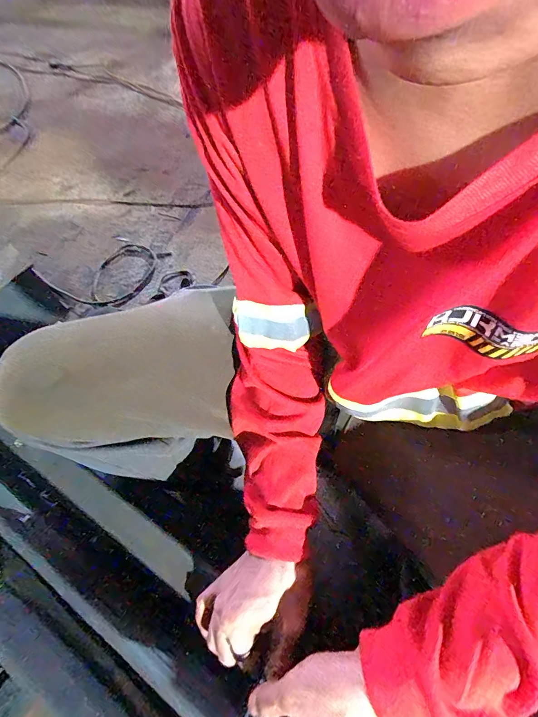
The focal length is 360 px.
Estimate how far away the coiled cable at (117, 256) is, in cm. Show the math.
Edges: (38, 275), (194, 283)
True size ≈ 44.0 cm
Apparent size = √((194 − 38)² + (283 − 275)²) = 156 px
Depth = focal length × true size ÷ apparent size = 360 × 44.0 ÷ 156 = 101.5 cm
